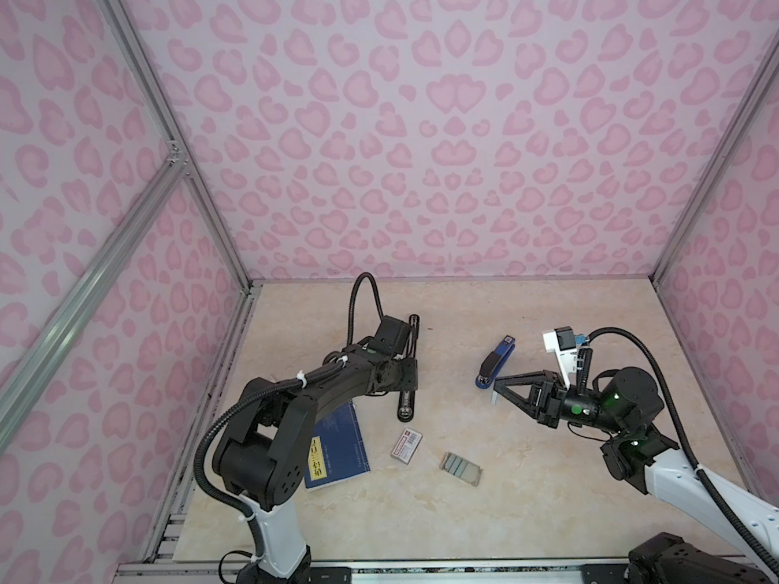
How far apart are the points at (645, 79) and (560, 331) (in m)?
0.59
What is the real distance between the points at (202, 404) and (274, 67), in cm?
75.8
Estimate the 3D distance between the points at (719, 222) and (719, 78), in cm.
32.1
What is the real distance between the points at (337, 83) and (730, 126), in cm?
83.3
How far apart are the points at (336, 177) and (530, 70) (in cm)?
47.9
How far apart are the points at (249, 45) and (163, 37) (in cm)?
15.1
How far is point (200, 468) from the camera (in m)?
0.45
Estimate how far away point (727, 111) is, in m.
0.91
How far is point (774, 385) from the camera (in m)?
0.88
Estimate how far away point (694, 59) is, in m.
0.84
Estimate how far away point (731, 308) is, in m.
0.99
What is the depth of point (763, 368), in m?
0.91
